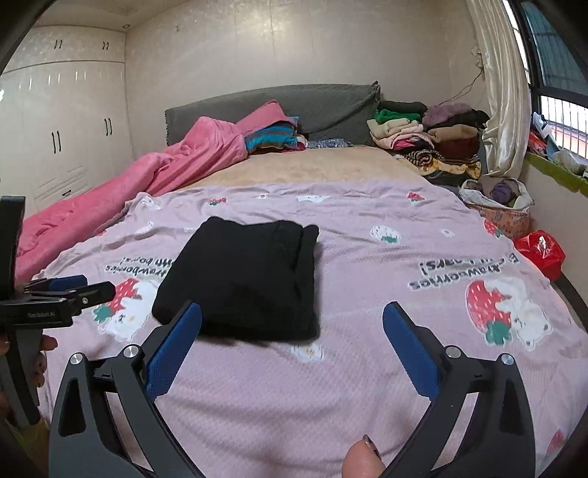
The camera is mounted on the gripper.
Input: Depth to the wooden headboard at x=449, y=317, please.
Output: No wooden headboard in view
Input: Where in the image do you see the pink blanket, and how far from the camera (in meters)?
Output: x=147, y=184, 0.861 m
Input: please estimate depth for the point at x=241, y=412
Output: 0.151 m
